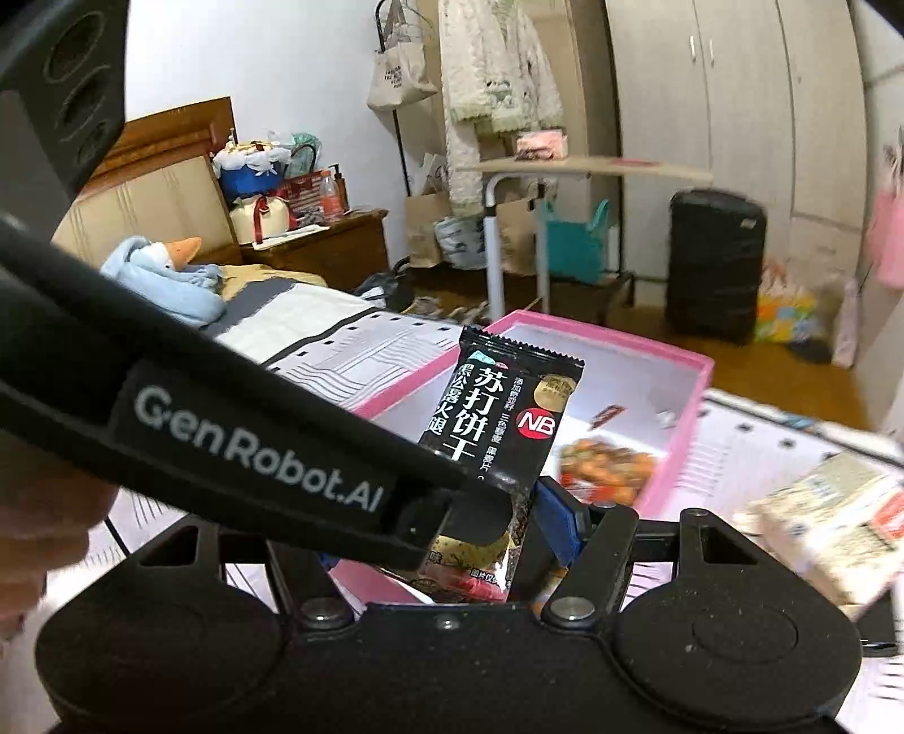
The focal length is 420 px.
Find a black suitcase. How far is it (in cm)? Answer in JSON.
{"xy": [717, 227], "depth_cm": 107.9}
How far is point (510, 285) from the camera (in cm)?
149.0
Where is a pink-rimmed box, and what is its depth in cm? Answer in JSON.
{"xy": [657, 380], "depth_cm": 32.4}
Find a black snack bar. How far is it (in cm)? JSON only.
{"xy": [497, 419], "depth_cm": 14.8}
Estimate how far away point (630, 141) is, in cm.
121.6
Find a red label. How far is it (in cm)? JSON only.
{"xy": [535, 422], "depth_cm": 14.5}
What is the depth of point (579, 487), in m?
0.312
